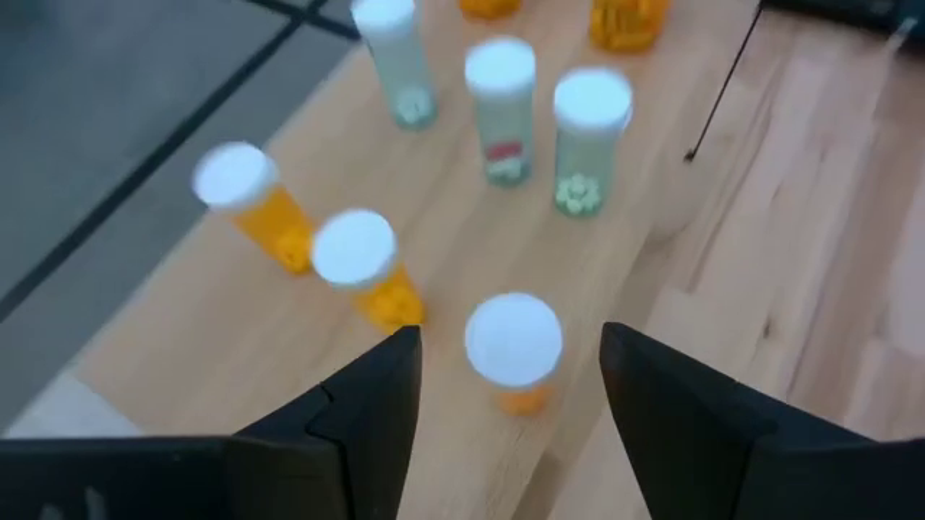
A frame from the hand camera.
Q1. How far are the tips of the gripper jaws from the small orange bottle?
A1. ~1.9 cm

